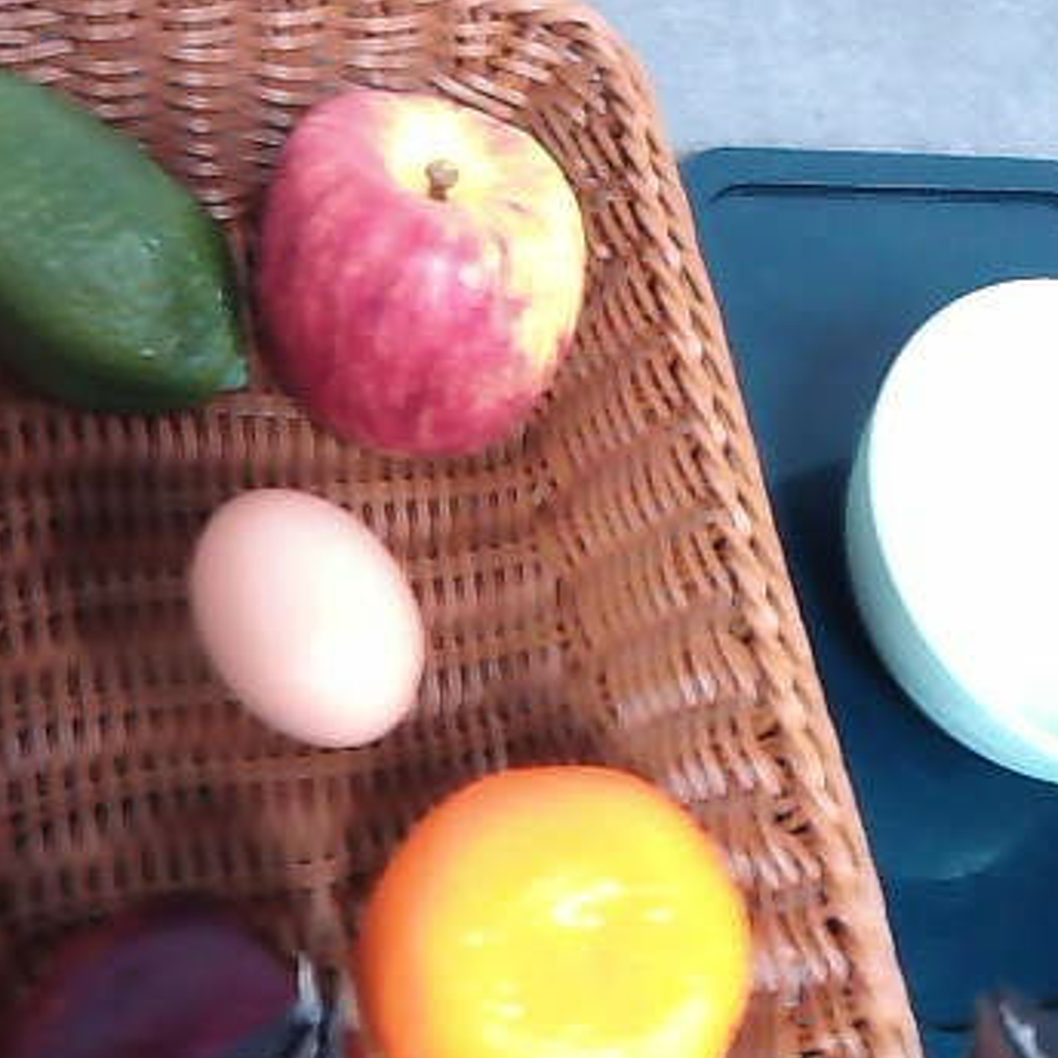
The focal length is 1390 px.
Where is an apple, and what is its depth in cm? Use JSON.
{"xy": [422, 269], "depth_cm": 28.1}
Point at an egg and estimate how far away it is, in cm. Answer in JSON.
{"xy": [309, 613], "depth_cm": 28.2}
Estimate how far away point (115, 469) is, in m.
0.319
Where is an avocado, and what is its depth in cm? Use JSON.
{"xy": [50, 235], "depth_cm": 27.4}
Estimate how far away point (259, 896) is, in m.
0.303
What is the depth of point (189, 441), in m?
0.327
